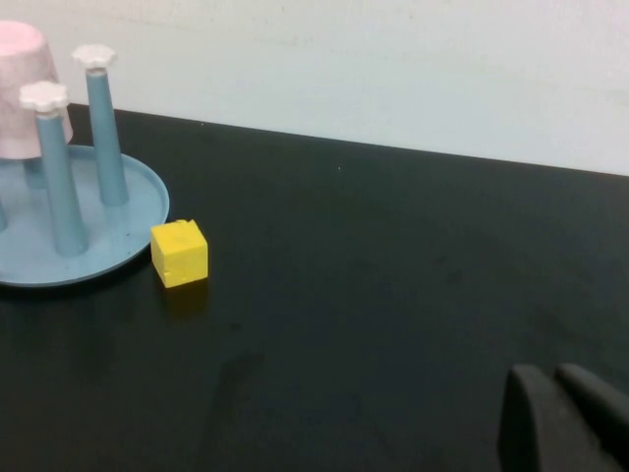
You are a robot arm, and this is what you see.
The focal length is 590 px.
Would the yellow cube @ 180,251 go between two walls 0.08 metres apart?
A. Yes B. No
=> A
Guess how far the pale pink cup @ 27,63 is from the lens.
A. 1.379 metres B. 0.841 metres C. 0.514 metres D. 0.314 metres
=> D
Say the depth of the yellow cube @ 180,251.
A. 0.335 metres B. 0.190 metres
=> A
